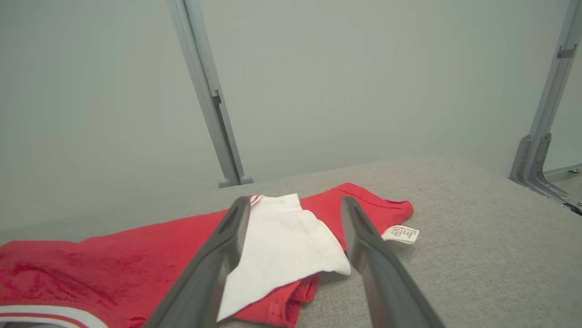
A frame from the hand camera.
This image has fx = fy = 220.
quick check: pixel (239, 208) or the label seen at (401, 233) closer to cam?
Pixel (239, 208).

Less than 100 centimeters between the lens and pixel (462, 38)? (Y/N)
Y

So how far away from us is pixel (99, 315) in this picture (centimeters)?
About 18.2 centimeters from the camera.

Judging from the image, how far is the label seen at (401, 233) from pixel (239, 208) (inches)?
Best guess: 7.1 inches.

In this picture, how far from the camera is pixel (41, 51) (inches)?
It's roughly 20.6 inches from the lens.

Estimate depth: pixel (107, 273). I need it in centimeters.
Somewhere near 20.9 centimeters.

